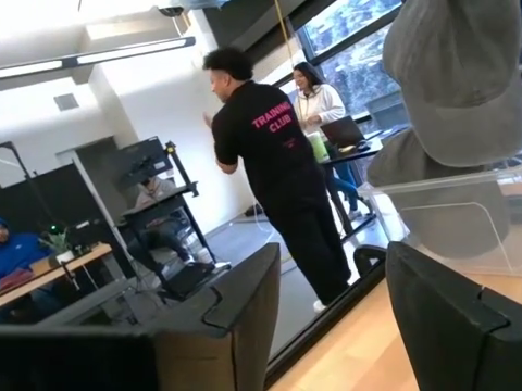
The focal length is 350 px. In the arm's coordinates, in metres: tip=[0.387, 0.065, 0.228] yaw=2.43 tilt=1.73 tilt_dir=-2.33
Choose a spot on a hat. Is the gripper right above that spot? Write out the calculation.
Hat: pixel (452, 43)
Spot straight below the gripper: below the picture
Gap right in the picture ≈ 0.193 m
Gap up in the picture ≈ 0.309 m
Picture right, in the arm's axes = (cos(yaw), sin(yaw)) = (cos(2.43), sin(2.43)) = (-0.757, 0.653)
Picture up, in the arm's axes = (-sin(yaw), cos(yaw)) = (-0.653, -0.757)
Move = gap right × picture right + gap up × picture up = 0.193 × (-0.757, 0.653) + 0.309 × (-0.653, -0.757) = (-0.348, -0.108) m
New position = tip + move = (0.387, 0.065) + (-0.348, -0.108) = (0.039, -0.043) m
Length of the move = √((-0.348)² + (-0.108)²) = 0.364 m
Lined up (within 0.02 m)? 0.364 ≥ 0.02, so no
